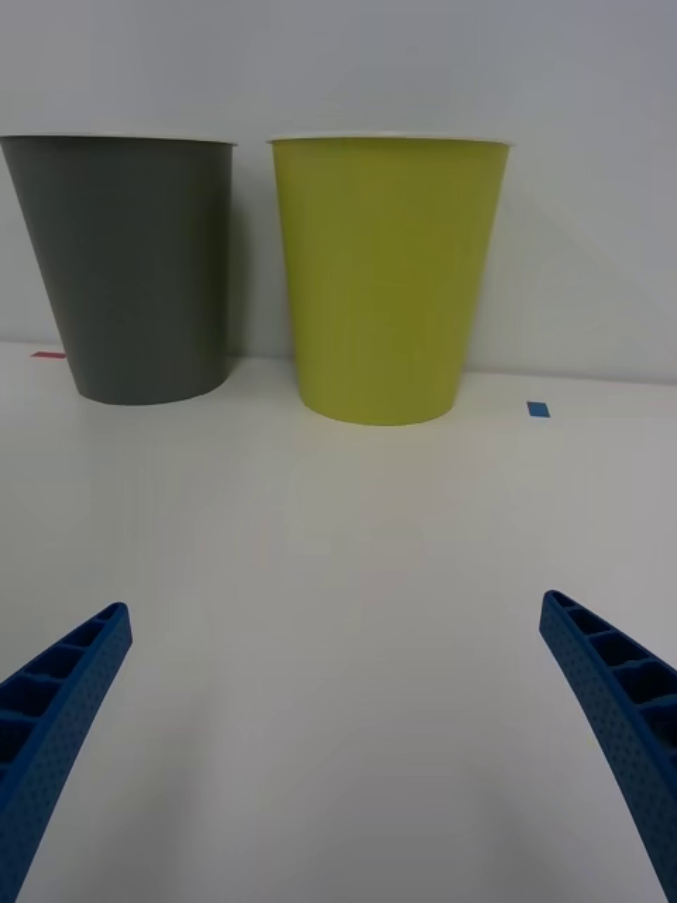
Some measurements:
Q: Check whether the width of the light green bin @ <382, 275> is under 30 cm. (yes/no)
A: Yes
